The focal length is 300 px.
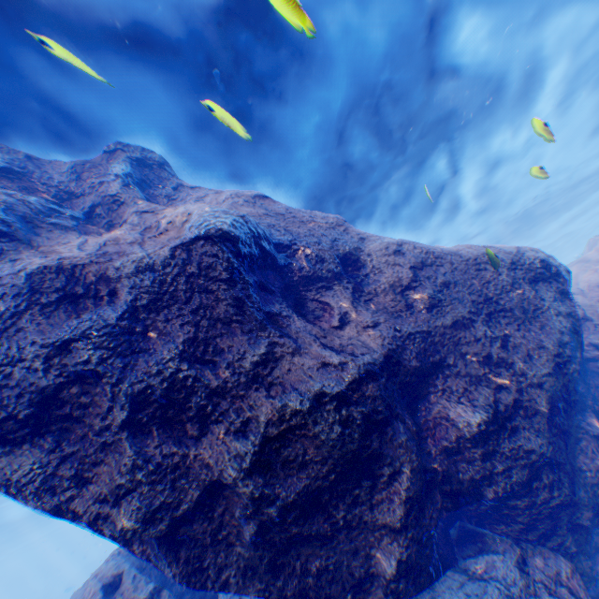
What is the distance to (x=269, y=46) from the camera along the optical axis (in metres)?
6.34

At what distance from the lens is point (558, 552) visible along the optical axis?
14.7 feet

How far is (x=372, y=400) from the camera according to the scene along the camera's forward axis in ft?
12.2

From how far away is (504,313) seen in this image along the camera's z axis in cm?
503

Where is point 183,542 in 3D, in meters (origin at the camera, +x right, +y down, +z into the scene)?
(-1.25, 2.62, 3.23)

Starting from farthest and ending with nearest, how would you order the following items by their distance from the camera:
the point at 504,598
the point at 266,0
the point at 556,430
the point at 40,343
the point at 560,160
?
the point at 560,160, the point at 266,0, the point at 556,430, the point at 504,598, the point at 40,343

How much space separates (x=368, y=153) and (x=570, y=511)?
33.5 feet

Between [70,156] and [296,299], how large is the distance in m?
5.85

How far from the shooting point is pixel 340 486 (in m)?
3.50

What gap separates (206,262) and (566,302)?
6.18m

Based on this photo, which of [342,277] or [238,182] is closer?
[342,277]

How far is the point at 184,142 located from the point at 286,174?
3.26 m

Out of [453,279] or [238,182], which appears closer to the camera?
[453,279]

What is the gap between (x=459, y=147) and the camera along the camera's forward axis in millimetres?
12383

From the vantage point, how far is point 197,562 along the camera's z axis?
128 inches

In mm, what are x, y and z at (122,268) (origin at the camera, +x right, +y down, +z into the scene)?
(-2261, -400, 3818)

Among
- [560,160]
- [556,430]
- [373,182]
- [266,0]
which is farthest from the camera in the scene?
[560,160]

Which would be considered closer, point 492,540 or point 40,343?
point 40,343

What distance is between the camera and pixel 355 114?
28.7 ft

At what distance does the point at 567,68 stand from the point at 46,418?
718 inches

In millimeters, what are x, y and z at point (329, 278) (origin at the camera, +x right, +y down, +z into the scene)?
(532, -369, 5242)

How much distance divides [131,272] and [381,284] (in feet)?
12.3

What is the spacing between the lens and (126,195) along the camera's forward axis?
18.3 ft
